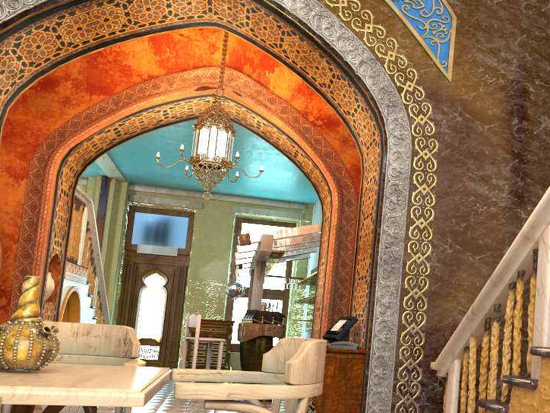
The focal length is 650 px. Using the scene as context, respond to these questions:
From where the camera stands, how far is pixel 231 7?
6.99 meters

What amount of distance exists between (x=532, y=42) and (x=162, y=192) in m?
11.8

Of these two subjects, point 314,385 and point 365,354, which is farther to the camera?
point 365,354

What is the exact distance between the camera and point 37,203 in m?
9.18

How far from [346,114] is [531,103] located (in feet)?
6.57

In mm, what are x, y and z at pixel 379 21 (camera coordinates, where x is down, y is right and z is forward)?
(-1821, 996, 6542)

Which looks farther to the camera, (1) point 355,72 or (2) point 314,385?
(1) point 355,72

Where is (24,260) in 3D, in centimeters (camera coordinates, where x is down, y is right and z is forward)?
(71, -304, 906)

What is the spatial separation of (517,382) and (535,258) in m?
0.77

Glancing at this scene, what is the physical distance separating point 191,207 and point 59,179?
7660 mm

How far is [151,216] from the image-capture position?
17.2 metres

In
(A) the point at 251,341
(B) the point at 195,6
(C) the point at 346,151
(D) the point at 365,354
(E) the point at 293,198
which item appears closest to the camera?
(D) the point at 365,354

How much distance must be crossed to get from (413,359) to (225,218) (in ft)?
37.8

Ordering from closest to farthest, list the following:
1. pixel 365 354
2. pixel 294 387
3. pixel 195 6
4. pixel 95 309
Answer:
pixel 294 387 → pixel 365 354 → pixel 195 6 → pixel 95 309

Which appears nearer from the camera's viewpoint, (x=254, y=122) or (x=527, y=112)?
(x=527, y=112)

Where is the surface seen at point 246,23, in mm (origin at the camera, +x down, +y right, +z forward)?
(-1870, -292, 7181)

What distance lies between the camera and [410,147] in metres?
6.24

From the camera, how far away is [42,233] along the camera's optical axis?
29.7ft

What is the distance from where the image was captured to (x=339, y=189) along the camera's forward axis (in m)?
9.45

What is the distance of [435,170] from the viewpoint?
633cm

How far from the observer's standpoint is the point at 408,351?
6.00 m

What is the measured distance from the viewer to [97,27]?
276 inches

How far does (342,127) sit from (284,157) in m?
3.39
